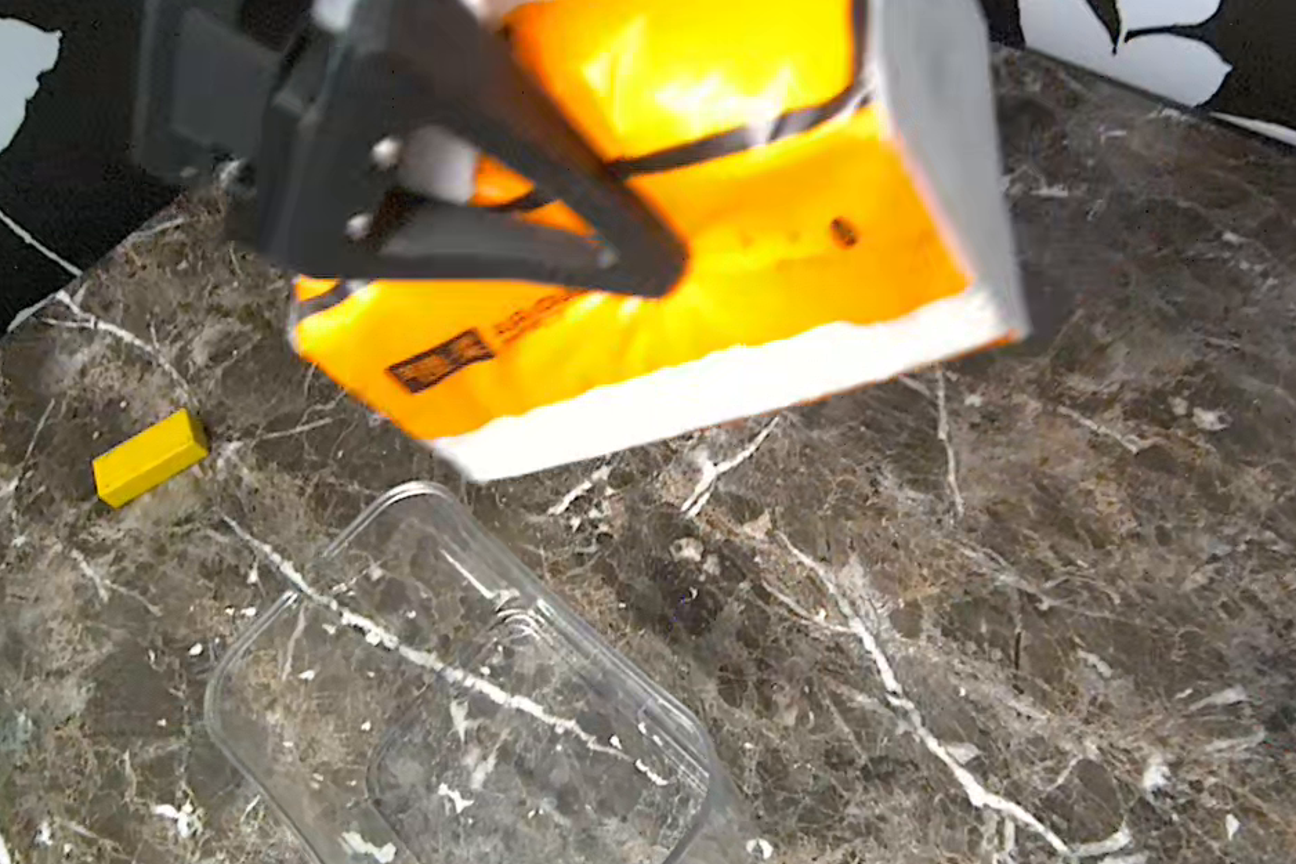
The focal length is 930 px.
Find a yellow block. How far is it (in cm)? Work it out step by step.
Location: (167, 448)
Endpoints: (97, 488), (199, 430)
Size in pixels = √((199 − 97)² + (488 − 430)²) = 117 px
True size ≈ 6.5 cm
Distance = focal length × true size ÷ size in pixels = 930 × 6.5 ÷ 117 = 51.7 cm
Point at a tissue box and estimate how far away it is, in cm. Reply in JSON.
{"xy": [775, 79], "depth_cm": 16.4}
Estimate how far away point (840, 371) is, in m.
0.221
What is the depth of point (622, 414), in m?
0.236
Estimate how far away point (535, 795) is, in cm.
41.5
